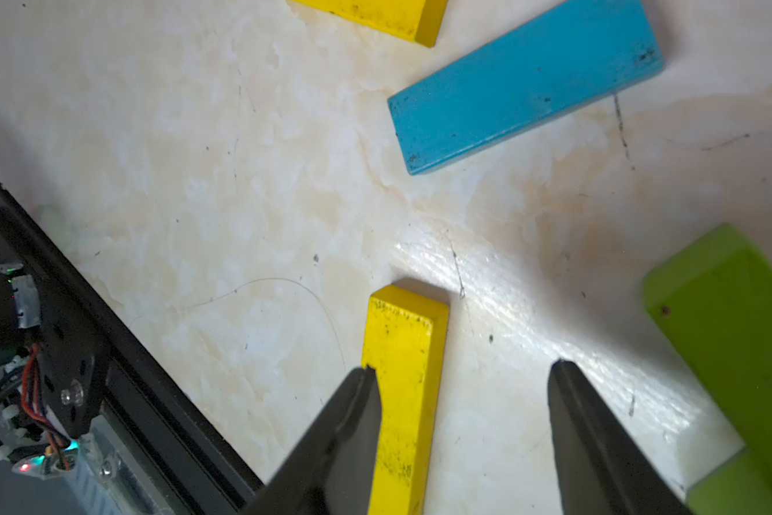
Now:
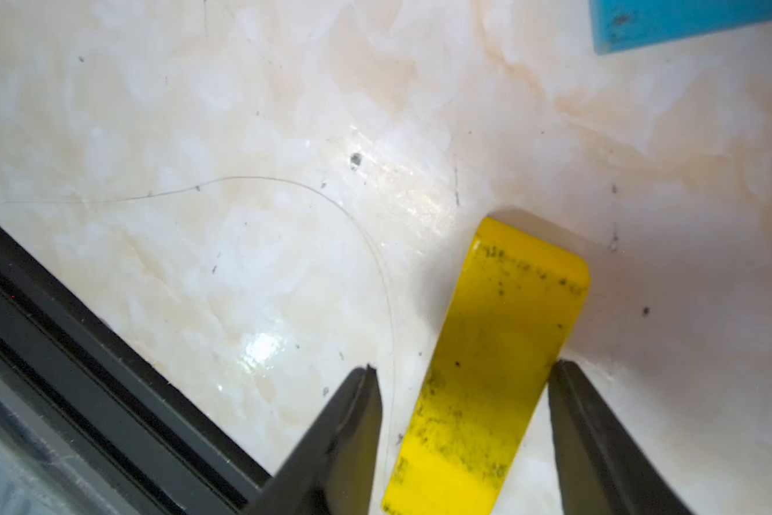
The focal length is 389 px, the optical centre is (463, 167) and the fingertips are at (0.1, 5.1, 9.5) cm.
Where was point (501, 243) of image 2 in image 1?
[386, 298]
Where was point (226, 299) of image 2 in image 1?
[253, 368]
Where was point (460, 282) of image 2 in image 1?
[367, 330]
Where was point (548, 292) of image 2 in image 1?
[412, 327]
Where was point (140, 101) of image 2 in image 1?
[205, 241]
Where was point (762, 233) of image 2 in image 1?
[543, 270]
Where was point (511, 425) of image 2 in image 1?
[408, 431]
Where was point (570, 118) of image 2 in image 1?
[421, 213]
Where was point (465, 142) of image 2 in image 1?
[370, 237]
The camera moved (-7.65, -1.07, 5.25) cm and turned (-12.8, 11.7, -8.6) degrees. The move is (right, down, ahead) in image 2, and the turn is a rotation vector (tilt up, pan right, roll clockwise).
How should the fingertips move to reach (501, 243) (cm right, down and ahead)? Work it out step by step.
Same point in image 1: (386, 298)
Lens distortion: small
Corrected for the turn = (386, 298) rotated by (12.8, -11.7, 8.6) degrees = (291, 193)
Disparity in x = 291 − 501 = -210 px
Pixels from centre = 291 − 463 = -172 px
Depth = (focal length × move right − pixels from centre × move ahead) ÷ disparity = (389 × (-7.65) − (-172) × 5.25) ÷ (-210) = (-2975.85 − (-903)) ÷ (-210) = -2072.85 ÷ (-210) = 9.9 cm
Right of the camera = (x − centre x) × depth ÷ focal length = (501 − 463) × 9.9 ÷ 389 = 1.0 cm
Down from the camera = (y − centre y) × depth ÷ focal length = (243 − 167) × 9.9 ÷ 389 = 1.9 cm
From the fingertips = (right, down, depth) − fingertips = (1.0, 1.9, 9.9) − (0.1, 5.1, 9.5) = (0.9, -3.2, 0.4) cm
Is that point where the fingertips would close? no
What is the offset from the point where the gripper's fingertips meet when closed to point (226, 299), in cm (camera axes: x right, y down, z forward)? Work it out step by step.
Same point in image 1: (253, 368)
Lens distortion: small
Corrected for the turn = (253, 368) rotated by (12.8, -11.7, 8.6) degrees = (135, 248)
Disparity in x = 135 − 226 = -91 px
Pixels from centre = 135 − 463 = -328 px
Depth = (focal length × move right − pixels from centre × move ahead) ÷ disparity = (389 × (-7.65) − (-328) × 5.25) ÷ (-91) = (-2975.85 − (-1722)) ÷ (-91) = -1253.85 ÷ (-91) = 13.8 cm
Right of the camera ≈ -8.4 cm
Down from the camera ≈ 4.4 cm
From the fingertips = (right, down, depth) − fingertips = (-8.4, 4.4, 13.8) − (0.1, 5.1, 9.5) = (-8.5, -0.7, 4.3) cm
Is that point where the fingertips would close? no
